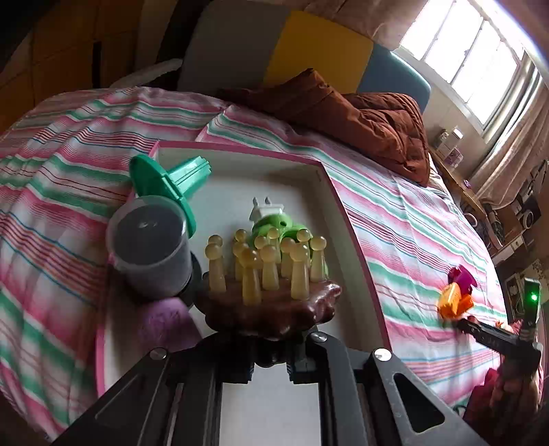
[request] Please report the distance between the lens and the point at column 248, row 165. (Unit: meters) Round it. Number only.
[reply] 0.22
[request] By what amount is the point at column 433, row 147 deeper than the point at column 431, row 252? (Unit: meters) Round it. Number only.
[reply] 0.65
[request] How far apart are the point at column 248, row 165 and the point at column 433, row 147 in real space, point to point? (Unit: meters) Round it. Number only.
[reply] 1.37
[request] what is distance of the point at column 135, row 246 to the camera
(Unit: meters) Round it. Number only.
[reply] 0.08
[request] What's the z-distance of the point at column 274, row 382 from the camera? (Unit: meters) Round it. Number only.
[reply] 0.12
